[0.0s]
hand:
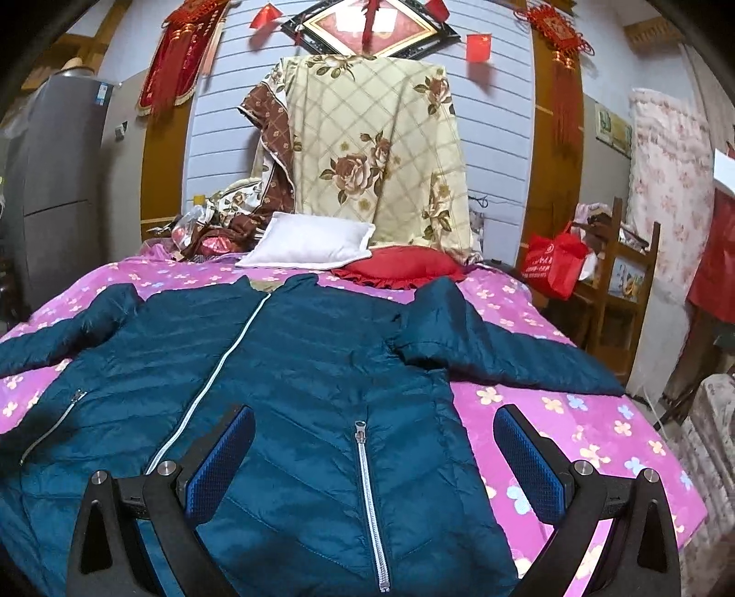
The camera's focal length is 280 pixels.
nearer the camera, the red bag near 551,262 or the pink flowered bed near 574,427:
pink flowered bed
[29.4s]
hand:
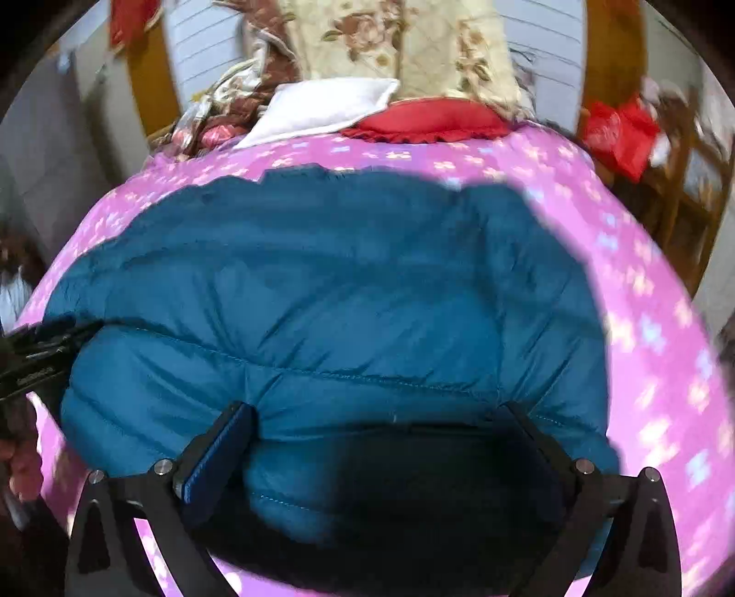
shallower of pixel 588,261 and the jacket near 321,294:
jacket near 321,294
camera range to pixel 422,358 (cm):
11
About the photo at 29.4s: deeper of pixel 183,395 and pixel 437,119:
pixel 437,119
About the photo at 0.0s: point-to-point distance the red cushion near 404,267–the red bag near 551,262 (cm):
71
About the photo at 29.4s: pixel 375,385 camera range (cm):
11
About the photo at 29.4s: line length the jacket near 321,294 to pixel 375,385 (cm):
5
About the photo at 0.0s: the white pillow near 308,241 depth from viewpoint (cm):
87
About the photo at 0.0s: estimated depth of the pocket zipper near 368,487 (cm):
20
